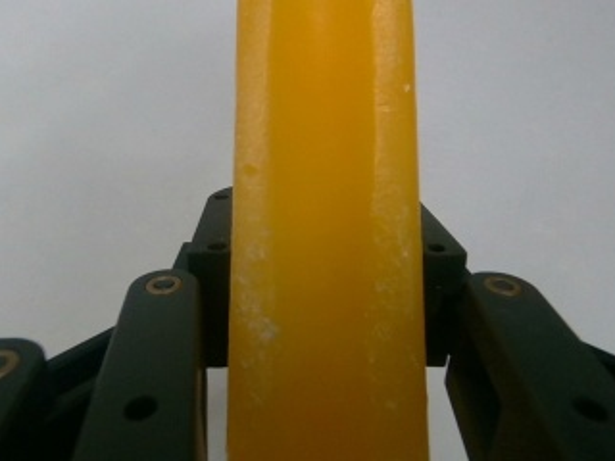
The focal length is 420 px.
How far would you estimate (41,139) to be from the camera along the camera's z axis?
0.172m

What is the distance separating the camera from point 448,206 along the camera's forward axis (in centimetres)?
19.7

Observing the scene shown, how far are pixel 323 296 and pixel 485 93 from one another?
185 mm

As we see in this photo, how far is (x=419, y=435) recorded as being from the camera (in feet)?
0.231

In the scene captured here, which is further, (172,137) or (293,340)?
(172,137)

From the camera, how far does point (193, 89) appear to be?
18.9 cm

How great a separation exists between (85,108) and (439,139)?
0.164 meters

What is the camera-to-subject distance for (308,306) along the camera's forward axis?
0.072 meters

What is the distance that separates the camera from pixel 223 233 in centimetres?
9.1

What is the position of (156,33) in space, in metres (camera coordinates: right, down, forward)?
(-0.072, -0.093, 0.193)

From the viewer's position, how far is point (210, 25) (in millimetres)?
198

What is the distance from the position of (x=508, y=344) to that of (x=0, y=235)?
18.3 centimetres

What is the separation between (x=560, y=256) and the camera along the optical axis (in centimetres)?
20.2

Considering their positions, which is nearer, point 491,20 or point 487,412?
point 487,412

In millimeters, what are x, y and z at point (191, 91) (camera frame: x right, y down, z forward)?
(-54, -64, 189)

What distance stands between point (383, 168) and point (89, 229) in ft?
0.455

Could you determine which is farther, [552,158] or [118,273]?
[552,158]

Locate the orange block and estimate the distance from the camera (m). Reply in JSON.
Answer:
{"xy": [325, 239], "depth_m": 0.073}
